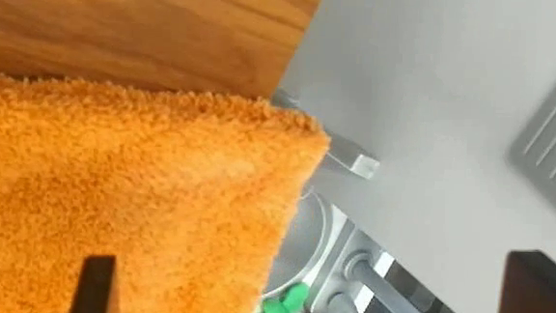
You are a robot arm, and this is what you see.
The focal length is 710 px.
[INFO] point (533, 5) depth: 0.421 m
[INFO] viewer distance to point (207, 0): 0.269 m
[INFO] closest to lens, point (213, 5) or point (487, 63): point (213, 5)
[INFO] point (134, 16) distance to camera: 0.258 m
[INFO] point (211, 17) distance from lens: 0.273 m
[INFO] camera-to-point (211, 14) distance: 0.273 m
